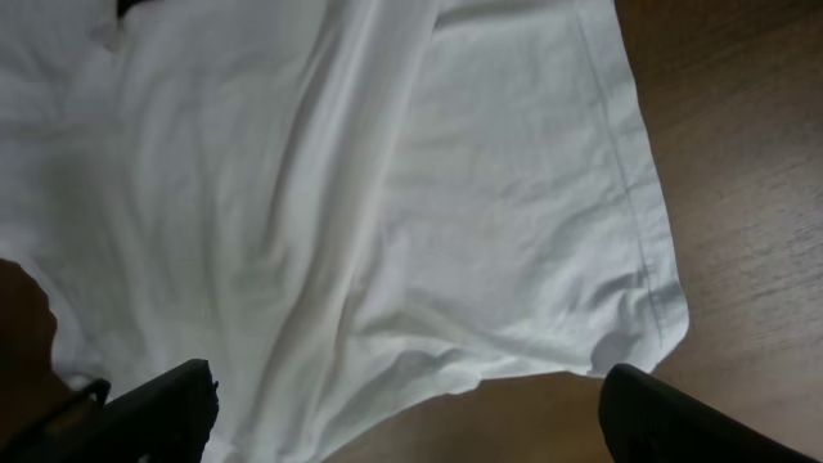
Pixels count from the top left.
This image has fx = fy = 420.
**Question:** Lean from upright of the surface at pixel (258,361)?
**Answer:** 89°.

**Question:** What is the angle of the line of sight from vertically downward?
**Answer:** 24°.

